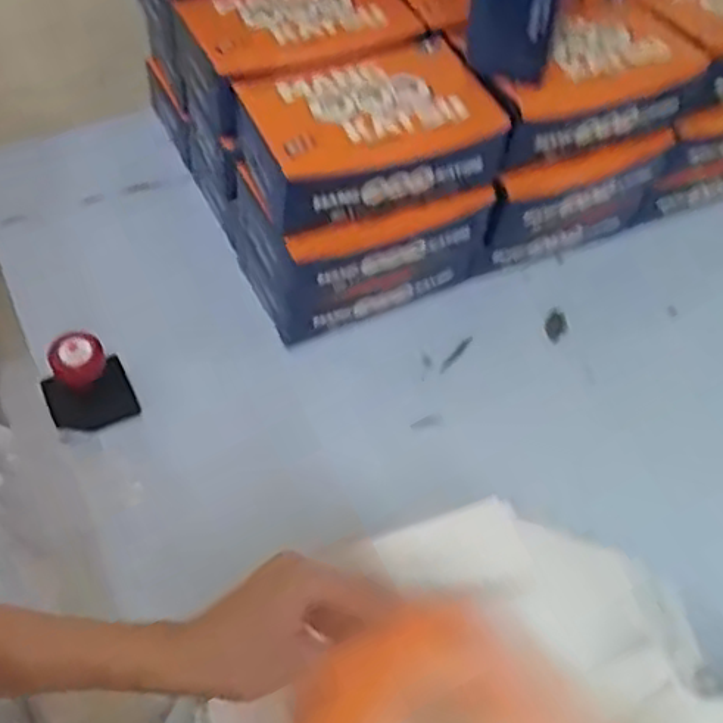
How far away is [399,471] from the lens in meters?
0.67

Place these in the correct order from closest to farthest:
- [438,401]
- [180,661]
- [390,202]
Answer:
[180,661] → [390,202] → [438,401]

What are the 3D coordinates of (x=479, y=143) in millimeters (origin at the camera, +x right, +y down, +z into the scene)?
(84, -155, 607)

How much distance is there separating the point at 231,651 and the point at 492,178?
41.0cm

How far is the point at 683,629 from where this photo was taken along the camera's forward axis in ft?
1.76

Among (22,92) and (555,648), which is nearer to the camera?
(555,648)

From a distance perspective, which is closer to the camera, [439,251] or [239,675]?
[239,675]

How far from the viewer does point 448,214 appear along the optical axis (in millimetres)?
645

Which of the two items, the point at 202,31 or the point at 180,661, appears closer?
the point at 180,661

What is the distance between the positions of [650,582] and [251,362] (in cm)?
34.8

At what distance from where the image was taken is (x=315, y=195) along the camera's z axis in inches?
22.74

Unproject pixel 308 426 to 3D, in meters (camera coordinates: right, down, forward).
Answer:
(-0.043, 0.053, 0.677)

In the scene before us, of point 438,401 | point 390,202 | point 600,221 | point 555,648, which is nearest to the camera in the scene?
point 555,648

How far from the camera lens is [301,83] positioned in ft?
2.02

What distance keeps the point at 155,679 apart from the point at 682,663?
1.070ft

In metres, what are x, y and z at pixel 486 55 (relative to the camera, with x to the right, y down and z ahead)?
(0.089, -0.218, 0.607)

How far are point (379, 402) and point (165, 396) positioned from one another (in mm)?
174

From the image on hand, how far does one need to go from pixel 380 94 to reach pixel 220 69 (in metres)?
0.12

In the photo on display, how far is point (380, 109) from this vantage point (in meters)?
0.61

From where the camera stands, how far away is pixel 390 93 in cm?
61.6

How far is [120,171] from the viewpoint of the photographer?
794 millimetres

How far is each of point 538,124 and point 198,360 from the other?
0.32 meters

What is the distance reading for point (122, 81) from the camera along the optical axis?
2.744 ft
